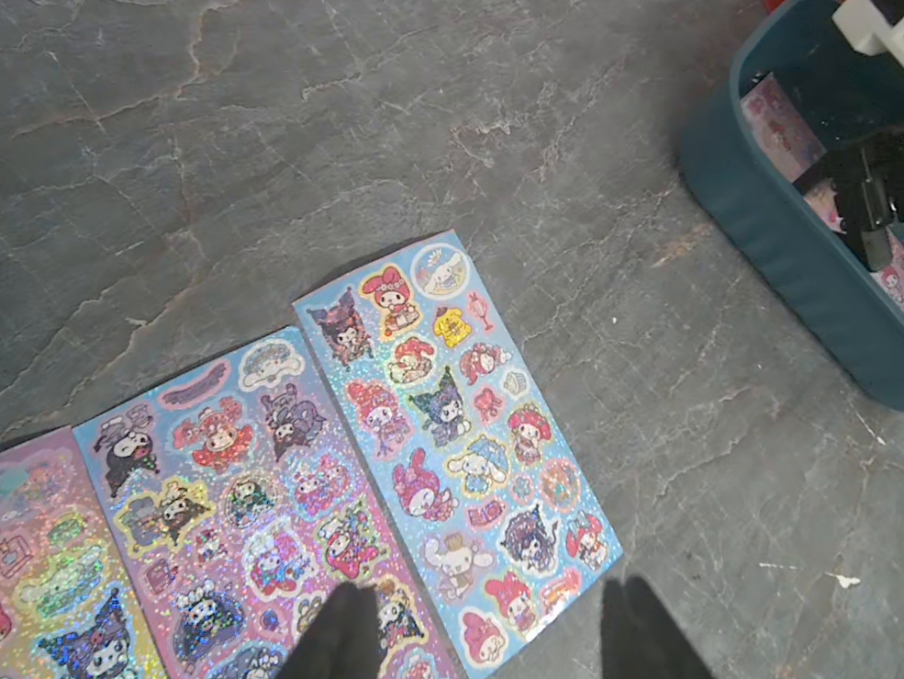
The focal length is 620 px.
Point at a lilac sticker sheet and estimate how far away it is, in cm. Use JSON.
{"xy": [503, 523], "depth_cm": 27.6}
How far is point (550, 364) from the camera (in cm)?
31.5
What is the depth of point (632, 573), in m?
0.294
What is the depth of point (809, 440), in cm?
35.6
